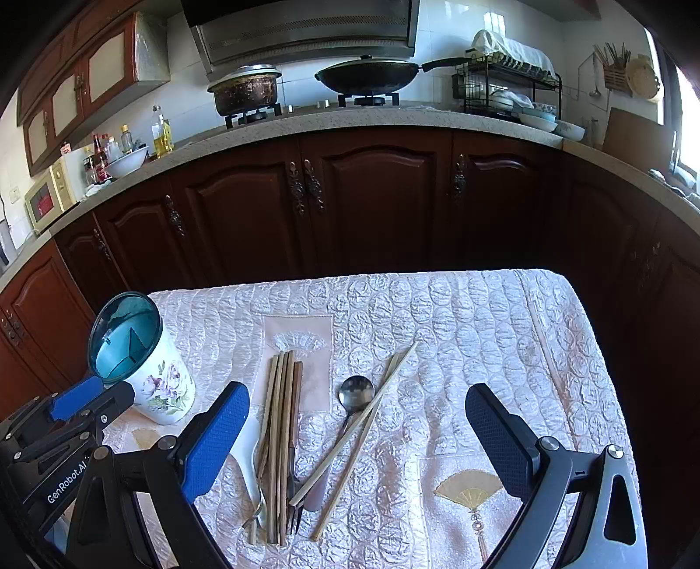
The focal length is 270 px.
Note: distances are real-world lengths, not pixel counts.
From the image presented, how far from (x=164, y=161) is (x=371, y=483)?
2.792 feet

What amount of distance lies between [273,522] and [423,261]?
0.787 meters

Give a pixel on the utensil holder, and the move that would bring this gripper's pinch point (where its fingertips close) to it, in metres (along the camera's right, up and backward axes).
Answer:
(160, 385), offset (-0.217, -0.047, -0.109)

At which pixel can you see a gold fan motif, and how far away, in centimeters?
(470, 489), 20.1 centimeters

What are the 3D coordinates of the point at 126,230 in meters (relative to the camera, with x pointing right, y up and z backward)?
(-0.779, 0.279, -0.654)

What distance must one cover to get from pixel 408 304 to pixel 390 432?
168mm

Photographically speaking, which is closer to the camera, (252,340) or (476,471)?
(476,471)

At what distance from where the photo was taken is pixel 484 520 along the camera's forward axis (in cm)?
17.5

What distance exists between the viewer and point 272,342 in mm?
358

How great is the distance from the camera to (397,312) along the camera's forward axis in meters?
0.354

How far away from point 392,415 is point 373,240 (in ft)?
1.947

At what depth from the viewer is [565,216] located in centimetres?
61.2

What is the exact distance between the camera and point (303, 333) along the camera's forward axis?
1.173 ft

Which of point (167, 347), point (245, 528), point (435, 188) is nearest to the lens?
point (245, 528)

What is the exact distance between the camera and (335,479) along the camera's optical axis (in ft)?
0.750

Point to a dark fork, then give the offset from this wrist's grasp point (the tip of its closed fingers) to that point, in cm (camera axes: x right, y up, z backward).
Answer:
(292, 489), offset (-6.1, -14.0, -9.1)

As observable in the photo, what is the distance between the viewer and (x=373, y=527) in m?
0.186

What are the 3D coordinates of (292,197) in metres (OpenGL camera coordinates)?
(-0.165, 0.308, -0.674)

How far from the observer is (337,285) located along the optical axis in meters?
0.370

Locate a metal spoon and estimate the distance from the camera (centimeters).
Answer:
(355, 394), 28.5 centimeters
